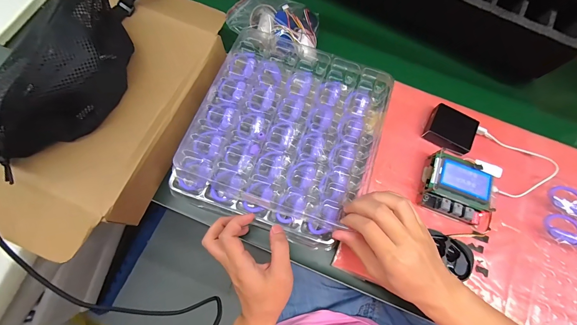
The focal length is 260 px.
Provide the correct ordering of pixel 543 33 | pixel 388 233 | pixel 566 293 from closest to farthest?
pixel 388 233 < pixel 566 293 < pixel 543 33

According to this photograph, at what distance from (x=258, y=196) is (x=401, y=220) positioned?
0.190 m

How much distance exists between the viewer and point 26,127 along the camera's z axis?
1.042 feet

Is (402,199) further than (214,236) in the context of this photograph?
No

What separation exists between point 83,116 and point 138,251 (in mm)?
908

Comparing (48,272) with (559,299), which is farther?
(48,272)

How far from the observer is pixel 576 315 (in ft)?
1.240

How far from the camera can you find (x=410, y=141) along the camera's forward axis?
0.462m

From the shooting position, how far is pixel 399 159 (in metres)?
0.450

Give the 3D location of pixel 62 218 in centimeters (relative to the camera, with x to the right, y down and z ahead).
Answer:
(-28.1, 6.9, 32.4)

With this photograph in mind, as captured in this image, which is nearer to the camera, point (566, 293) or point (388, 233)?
point (388, 233)

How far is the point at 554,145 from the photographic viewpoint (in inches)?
17.86

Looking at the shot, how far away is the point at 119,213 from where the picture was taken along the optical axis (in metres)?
0.354

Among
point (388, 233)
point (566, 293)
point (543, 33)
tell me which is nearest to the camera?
point (388, 233)

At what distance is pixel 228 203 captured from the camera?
14.58 inches

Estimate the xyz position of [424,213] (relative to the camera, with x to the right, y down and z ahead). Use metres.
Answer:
(0.221, 0.083, 0.424)

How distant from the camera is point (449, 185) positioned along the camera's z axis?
396mm

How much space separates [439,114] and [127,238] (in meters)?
1.149

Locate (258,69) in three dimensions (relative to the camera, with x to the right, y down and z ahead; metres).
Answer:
(-0.048, -0.149, 0.418)

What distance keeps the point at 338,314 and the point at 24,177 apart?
0.524 metres

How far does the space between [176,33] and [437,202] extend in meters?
0.483

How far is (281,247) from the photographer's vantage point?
332mm

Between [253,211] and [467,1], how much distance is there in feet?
1.658
